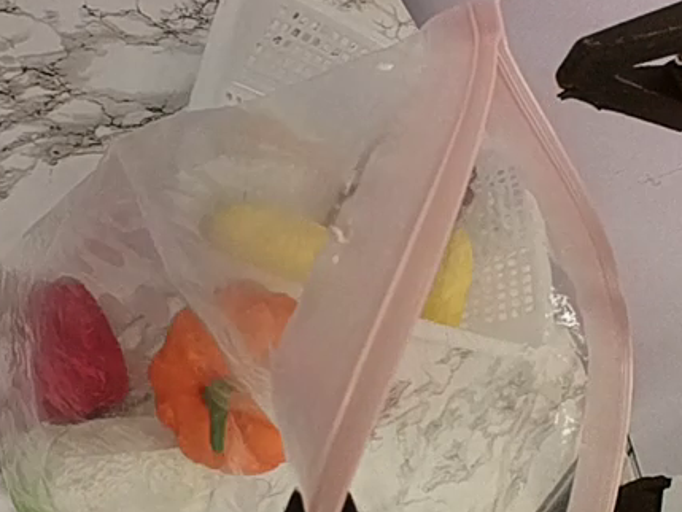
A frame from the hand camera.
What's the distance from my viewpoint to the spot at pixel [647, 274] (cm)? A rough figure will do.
61 centimeters
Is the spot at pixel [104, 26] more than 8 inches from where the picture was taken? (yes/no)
yes
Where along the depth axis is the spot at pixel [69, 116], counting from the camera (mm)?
366 millimeters
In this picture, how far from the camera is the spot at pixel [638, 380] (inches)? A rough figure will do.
26 inches
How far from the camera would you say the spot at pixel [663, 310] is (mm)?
605 millimeters
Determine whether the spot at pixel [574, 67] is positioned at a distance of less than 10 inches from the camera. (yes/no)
yes
